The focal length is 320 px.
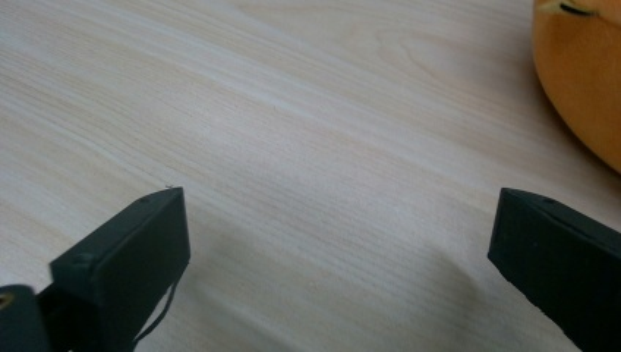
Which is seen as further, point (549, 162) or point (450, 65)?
point (450, 65)

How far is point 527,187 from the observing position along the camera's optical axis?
0.408 ft

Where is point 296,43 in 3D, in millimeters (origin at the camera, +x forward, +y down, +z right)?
(160, -67, -6)

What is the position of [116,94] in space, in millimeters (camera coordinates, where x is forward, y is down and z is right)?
(139, -36, -85)

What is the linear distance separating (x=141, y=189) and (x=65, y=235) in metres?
0.03

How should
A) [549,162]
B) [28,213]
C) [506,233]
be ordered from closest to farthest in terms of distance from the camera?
[506,233], [28,213], [549,162]

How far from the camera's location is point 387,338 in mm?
96

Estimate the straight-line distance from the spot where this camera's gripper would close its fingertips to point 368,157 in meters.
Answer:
0.03

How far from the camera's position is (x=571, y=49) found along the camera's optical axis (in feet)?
0.36

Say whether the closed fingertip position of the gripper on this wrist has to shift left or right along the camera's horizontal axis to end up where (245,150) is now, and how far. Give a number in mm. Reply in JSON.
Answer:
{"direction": "left", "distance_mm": 34}

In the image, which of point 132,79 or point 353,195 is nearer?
point 353,195

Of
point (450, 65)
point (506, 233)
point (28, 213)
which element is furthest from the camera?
point (450, 65)

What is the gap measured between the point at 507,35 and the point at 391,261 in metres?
0.15

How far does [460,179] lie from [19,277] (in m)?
0.16

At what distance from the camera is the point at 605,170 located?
0.13 m

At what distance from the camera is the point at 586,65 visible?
10.6cm

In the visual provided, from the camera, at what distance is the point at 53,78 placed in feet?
0.47

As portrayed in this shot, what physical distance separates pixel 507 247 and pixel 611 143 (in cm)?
7.3

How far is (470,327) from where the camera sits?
98mm

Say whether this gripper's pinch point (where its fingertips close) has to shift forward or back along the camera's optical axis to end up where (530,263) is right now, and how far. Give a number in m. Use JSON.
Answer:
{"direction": "back", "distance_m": 0.041}

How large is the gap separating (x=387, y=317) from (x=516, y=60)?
145 millimetres

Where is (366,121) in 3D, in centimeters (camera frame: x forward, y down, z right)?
(13.7, -2.4, 2.5)

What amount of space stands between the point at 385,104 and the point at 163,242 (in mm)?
109

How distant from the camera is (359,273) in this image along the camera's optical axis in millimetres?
105

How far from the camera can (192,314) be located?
97 millimetres

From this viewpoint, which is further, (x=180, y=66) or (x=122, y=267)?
(x=180, y=66)

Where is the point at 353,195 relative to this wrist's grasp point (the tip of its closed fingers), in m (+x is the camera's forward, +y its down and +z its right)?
(0.007, -0.001, 0.008)
